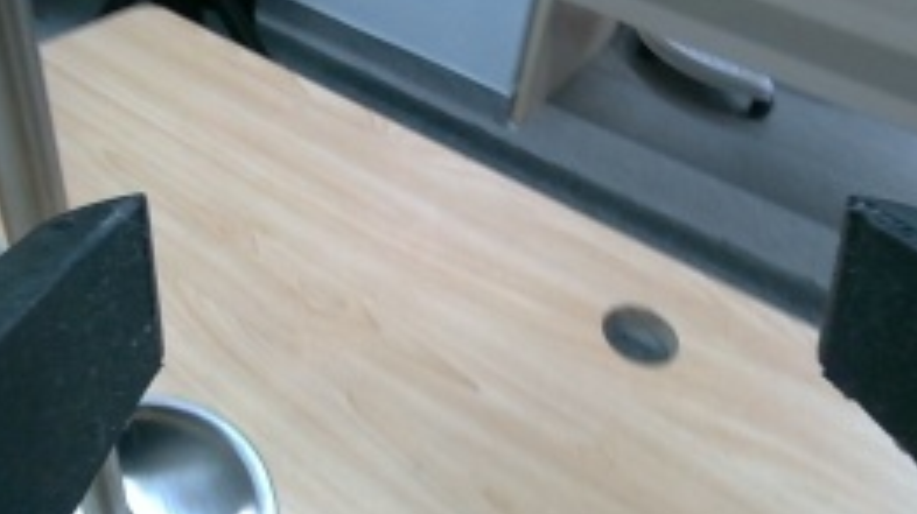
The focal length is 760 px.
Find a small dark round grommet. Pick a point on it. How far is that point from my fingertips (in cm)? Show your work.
Where the fingertips would meet: at (485, 222), depth ≈ 11.2 cm
Small dark round grommet: at (642, 333), depth ≈ 49.0 cm
Forward = object depth - fingertip depth = 49.0 - 11.2 = 37.8 cm
Right of the fingertips ≈ 13.1 cm
Down from the fingertips ≈ 9.4 cm
Straight-line distance = √(forward² + right² + down²) = √(37.8² + 13.1² + 9.4²) = 41.1 cm
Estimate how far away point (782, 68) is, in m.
1.383
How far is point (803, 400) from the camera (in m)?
0.464
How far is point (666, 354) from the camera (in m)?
0.479
